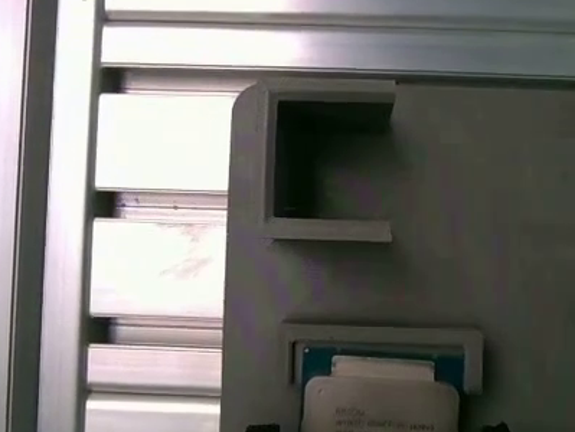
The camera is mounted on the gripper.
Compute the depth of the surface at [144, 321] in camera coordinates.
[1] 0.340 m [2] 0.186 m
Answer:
[2]
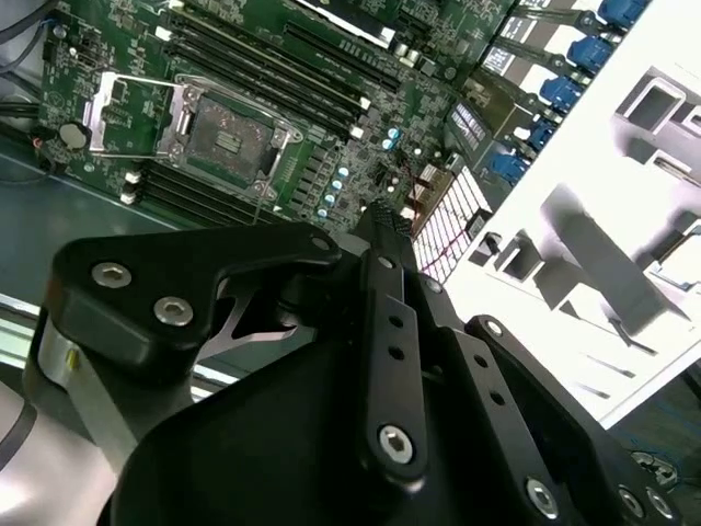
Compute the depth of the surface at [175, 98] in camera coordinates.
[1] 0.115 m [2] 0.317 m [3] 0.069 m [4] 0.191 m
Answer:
[2]
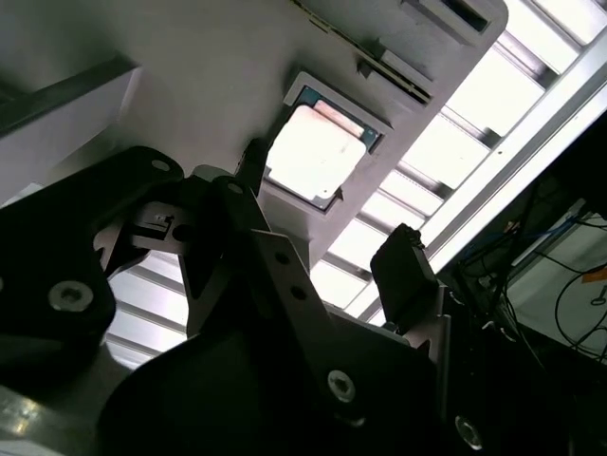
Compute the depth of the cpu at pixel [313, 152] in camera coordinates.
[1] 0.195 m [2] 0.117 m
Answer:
[1]
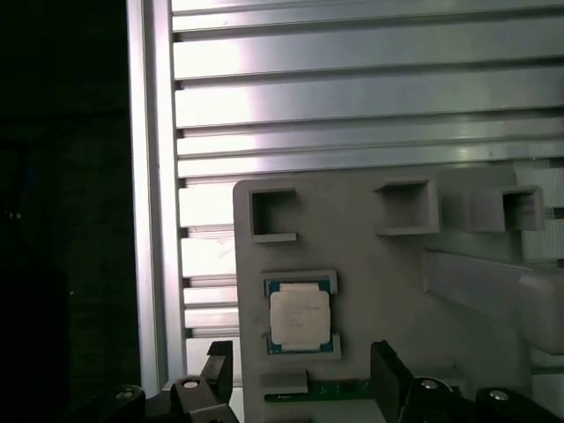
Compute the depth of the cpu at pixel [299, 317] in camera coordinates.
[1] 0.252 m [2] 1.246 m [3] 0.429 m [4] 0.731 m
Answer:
[1]
